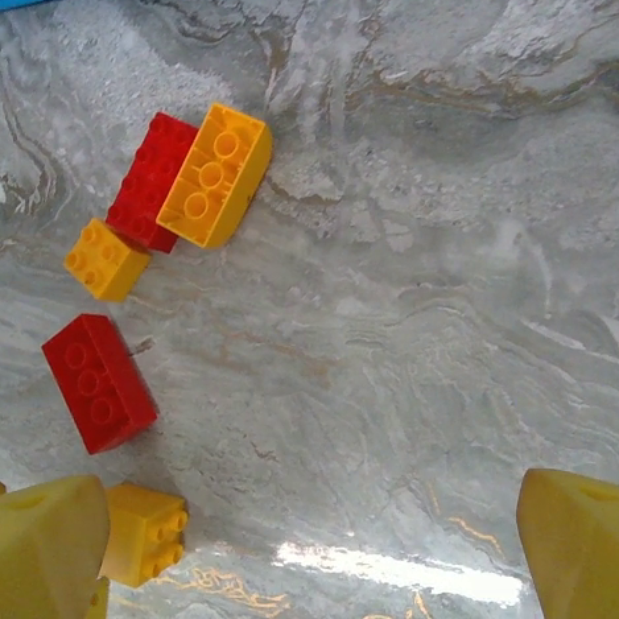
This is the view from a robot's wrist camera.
After a quarter turn clockwise, is the red lego at x=102, y=387 below or above the larger yellow lego at x=225, y=164?
a) above
b) below
-> a)
Of the gripper's left or right sides in the wrist camera view, which one lacks the red lego at x=102, y=387?
a) left
b) right
-> b)
If I slice the image with a vertical cut through the gripper, which piece, left or right, would contain the small yellow lego at x=102, y=261?
a) right
b) left
-> b)
Looking at this photo, which side of the small yellow lego at x=102, y=261 holds the larger yellow lego at x=225, y=164, left or right?
a) left
b) right
-> b)
Trimming the image from the bottom edge upward, which of the small yellow lego at x=102, y=261 or the larger yellow lego at x=225, y=164 stays visible longer?
a) the larger yellow lego
b) the small yellow lego
-> a)
A graduated filter darkens the photo progressively toward its top edge. Which of the larger yellow lego at x=225, y=164 or the red lego at x=102, y=387 gets darkened more?
a) the larger yellow lego
b) the red lego
-> a)
